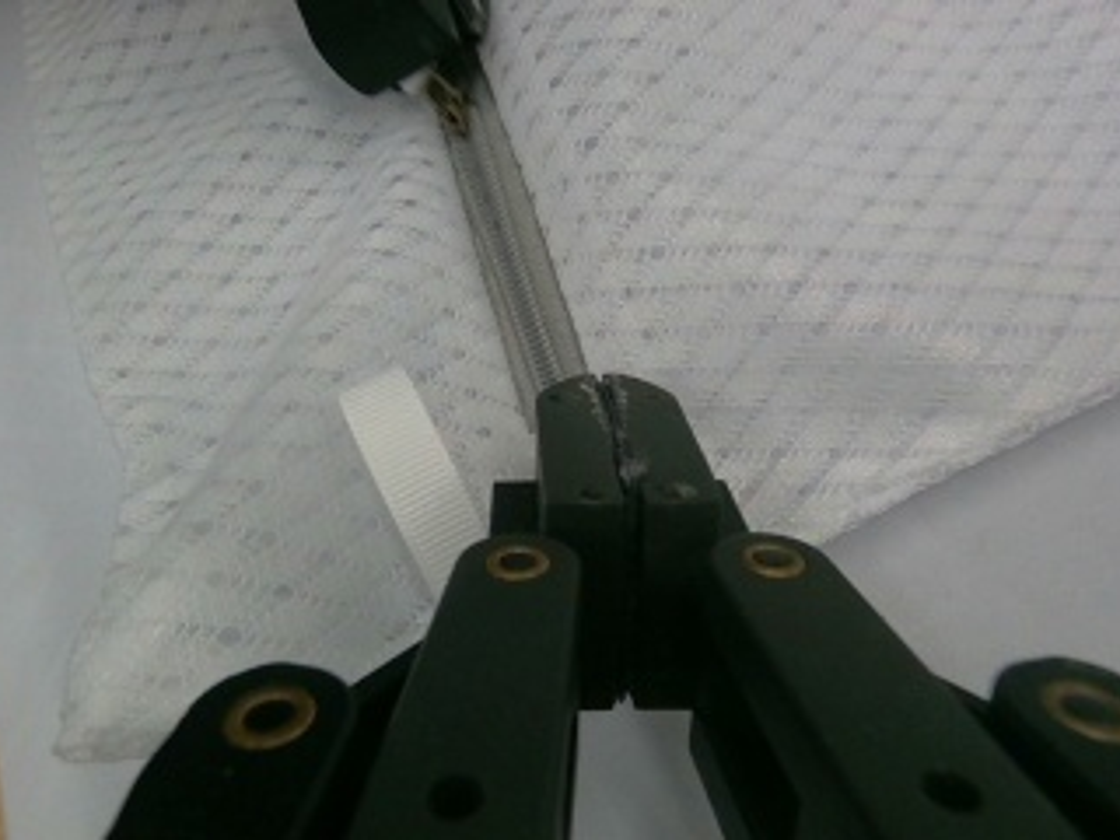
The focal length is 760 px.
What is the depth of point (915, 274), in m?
0.121
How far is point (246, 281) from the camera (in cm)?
14.1
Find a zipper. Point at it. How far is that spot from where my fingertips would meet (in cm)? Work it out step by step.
Where the fingertips would meet: at (615, 463), depth ≈ 11.2 cm
Zipper: at (505, 246), depth ≈ 12.3 cm
Forward = object depth - fingertip depth = 12.3 - 11.2 = 1.1 cm
Right of the fingertips ≈ -1.7 cm
Down from the fingertips ≈ -3.4 cm
Straight-line distance = √(forward² + right² + down²) = √(1.1² + (-1.7)² + (-3.4)²) = 4.0 cm
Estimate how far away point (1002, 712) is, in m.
0.056
